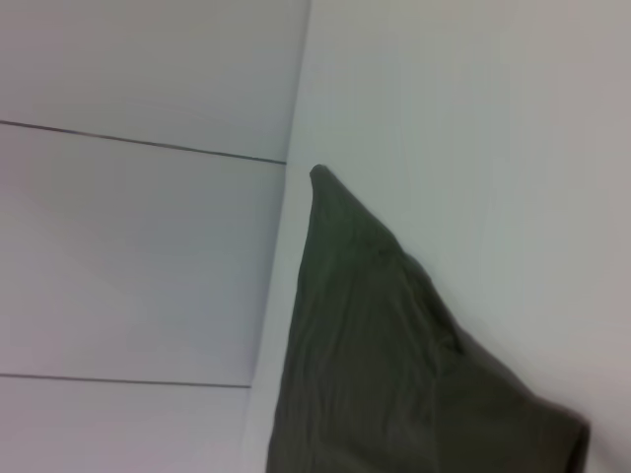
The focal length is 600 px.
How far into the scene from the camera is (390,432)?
410 millimetres

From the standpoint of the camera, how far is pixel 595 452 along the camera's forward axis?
0.741 ft

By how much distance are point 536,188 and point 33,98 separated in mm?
774

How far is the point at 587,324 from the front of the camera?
24.0 cm

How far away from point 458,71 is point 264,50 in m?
0.569

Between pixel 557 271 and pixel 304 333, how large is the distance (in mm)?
456

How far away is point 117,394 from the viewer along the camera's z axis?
1000 millimetres

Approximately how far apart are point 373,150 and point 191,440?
2.420 feet

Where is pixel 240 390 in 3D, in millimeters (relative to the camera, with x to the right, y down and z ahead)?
(-142, 267, 1050)

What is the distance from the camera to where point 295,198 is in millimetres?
847

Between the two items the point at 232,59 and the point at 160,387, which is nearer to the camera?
the point at 232,59

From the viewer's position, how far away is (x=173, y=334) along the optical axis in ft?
3.247

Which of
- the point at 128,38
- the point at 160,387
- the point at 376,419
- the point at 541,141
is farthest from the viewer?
the point at 160,387

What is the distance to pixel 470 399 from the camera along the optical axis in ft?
0.974

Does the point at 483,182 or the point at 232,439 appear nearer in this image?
the point at 483,182

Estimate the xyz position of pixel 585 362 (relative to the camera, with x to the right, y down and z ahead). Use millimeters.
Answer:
(104, 49, 239)

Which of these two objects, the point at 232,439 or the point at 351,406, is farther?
the point at 232,439

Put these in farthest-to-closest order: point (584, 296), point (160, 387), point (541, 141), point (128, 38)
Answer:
point (160, 387) → point (128, 38) → point (541, 141) → point (584, 296)

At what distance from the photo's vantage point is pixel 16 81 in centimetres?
83.3

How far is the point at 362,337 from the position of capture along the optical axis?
489mm

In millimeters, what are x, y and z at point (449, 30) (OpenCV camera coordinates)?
(85, -139, 399)

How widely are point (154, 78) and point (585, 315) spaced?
763mm

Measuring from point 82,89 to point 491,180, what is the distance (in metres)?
0.706
